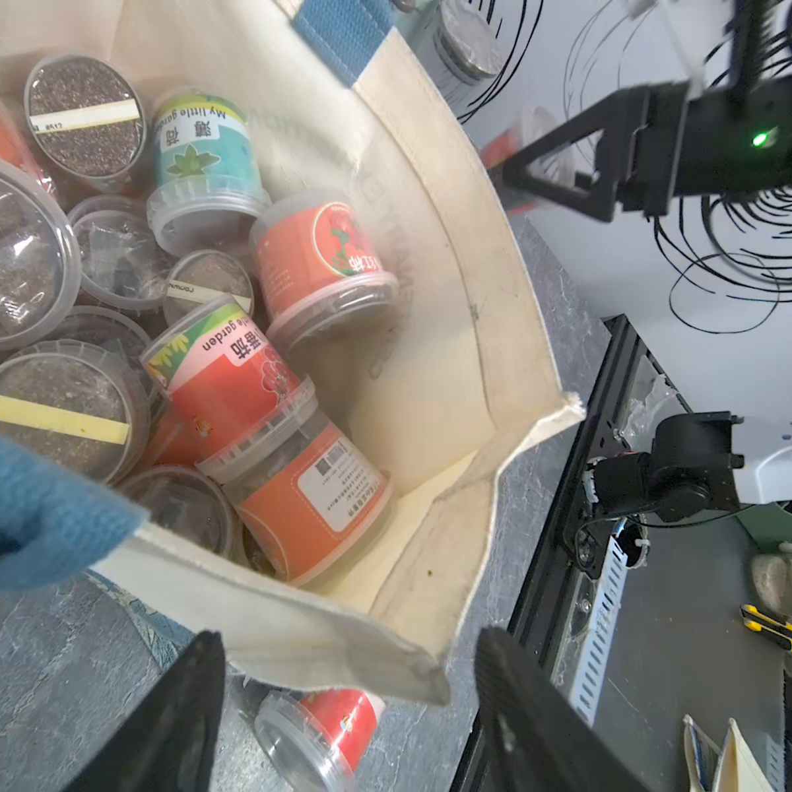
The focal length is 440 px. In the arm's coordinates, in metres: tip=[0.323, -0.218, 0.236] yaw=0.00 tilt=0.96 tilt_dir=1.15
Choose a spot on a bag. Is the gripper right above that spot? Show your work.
Bag: pixel (448, 397)
Going straight down, the gripper lands at: (342, 649)
Error right in the picture: about 0.098 m
Error up in the picture: about 0.098 m
Picture right, in the arm's axes = (cos(yaw), sin(yaw)) = (cos(0.00), sin(0.00)) = (1.000, 0.000)
Picture up, in the arm's axes = (-sin(yaw), cos(yaw)) = (0.000, 1.000)
Move = error right * picture right + error up * picture up = 0.098 * (1.000, 0.000) + 0.098 * (0.000, 1.000) = (0.098, 0.098) m
New position = tip + move = (0.323, -0.218) + (0.098, 0.098) = (0.421, -0.120) m
Distance to move = sqrt(0.098^2 + 0.098^2) = 0.139 m
Lined up (within 0.02 m)? 0.139 >= 0.02, so no
